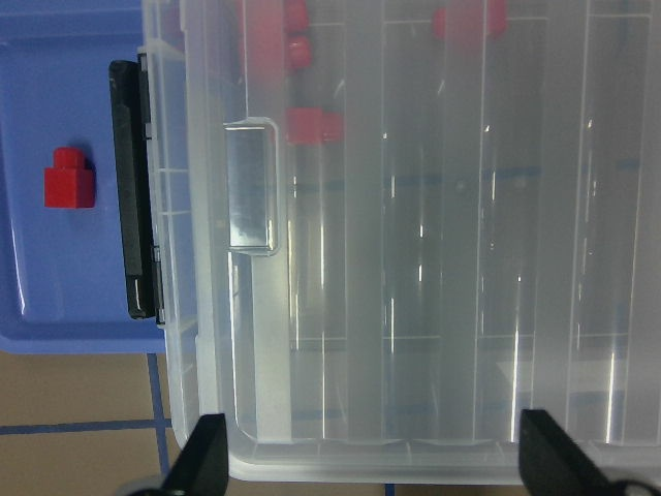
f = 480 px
What's the distance from my viewpoint to the surface at column 43, row 27 (centimetres)?

~45.2 cm

I'd like to know which is nearer the camera: the surface at column 135, row 133 or the surface at column 65, row 459.

The surface at column 135, row 133

whats closer to the camera the surface at column 530, row 414 or the surface at column 100, row 379

The surface at column 530, row 414

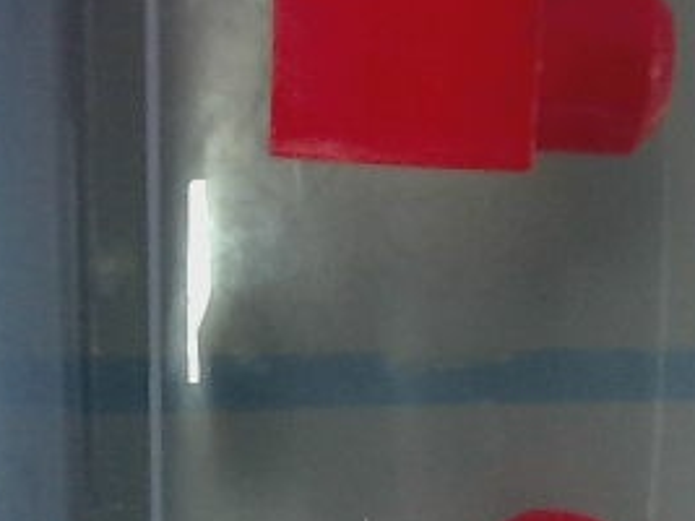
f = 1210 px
What's the distance from my viewpoint to the surface at column 662, row 352 (centimetres)?

~21.4 cm

I'd like to know which is nearer the camera: the surface at column 633, row 61 or the surface at column 173, row 504.

The surface at column 633, row 61

